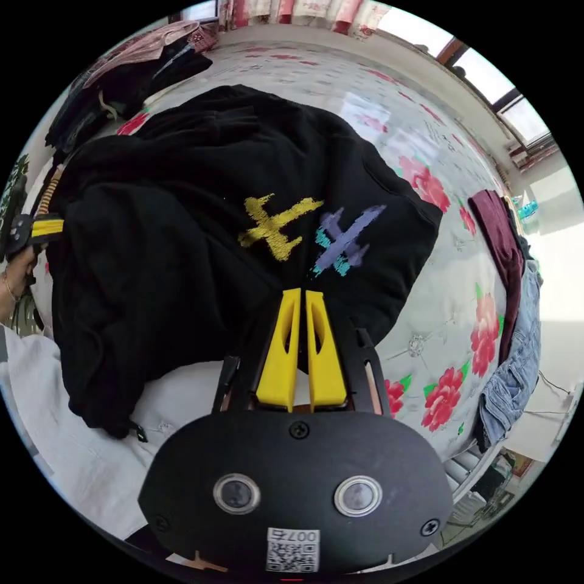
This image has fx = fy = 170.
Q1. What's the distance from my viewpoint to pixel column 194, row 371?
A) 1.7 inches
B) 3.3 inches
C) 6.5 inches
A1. C

